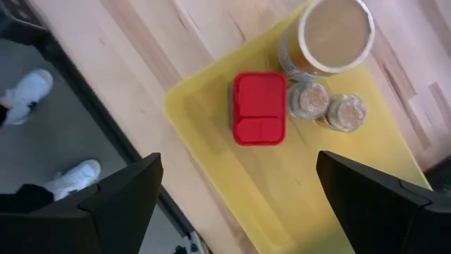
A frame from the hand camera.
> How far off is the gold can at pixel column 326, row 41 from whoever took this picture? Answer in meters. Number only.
0.169
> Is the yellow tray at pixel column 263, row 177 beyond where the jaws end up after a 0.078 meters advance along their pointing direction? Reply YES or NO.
YES
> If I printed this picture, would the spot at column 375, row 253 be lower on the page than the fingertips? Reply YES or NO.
YES
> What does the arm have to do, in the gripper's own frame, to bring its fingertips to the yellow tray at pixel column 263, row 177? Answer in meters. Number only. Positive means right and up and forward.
0.040, -0.109, 0.156
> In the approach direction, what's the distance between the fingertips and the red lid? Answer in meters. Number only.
0.101
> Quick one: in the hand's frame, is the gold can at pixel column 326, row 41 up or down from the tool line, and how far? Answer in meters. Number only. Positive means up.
0.054
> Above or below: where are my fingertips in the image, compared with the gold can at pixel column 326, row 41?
below
